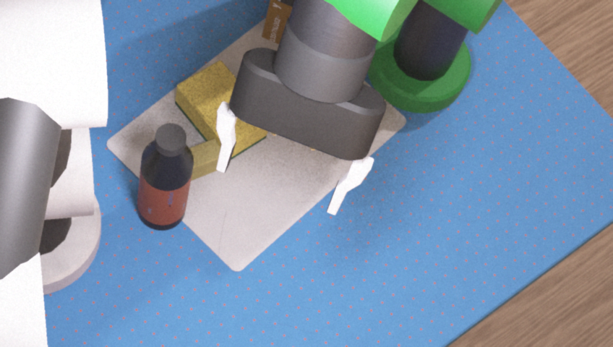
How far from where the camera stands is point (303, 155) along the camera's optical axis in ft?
4.468

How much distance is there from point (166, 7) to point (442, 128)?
0.353 metres

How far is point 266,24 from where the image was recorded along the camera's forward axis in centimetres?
139.8

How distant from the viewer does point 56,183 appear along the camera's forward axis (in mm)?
1081

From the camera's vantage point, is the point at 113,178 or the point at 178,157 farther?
the point at 113,178

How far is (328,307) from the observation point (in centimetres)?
128.6

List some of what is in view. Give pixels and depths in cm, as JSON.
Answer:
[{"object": "block", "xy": [204, 158], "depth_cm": 130.3}]

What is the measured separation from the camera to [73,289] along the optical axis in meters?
1.249

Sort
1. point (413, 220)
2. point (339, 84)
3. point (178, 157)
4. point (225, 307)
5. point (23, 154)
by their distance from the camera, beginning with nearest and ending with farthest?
point (23, 154), point (339, 84), point (178, 157), point (225, 307), point (413, 220)

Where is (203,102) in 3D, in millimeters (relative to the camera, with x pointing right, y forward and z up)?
(-113, 1325, 78)

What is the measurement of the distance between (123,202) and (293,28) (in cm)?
44.8

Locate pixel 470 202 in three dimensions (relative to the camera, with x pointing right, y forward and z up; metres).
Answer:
(0.186, 1.371, -0.032)

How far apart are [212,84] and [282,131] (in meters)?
0.378

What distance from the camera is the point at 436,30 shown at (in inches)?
51.20

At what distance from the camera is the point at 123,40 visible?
1392 mm

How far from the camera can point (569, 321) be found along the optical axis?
2213 millimetres

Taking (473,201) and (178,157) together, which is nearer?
(178,157)

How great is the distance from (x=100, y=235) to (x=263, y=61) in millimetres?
400
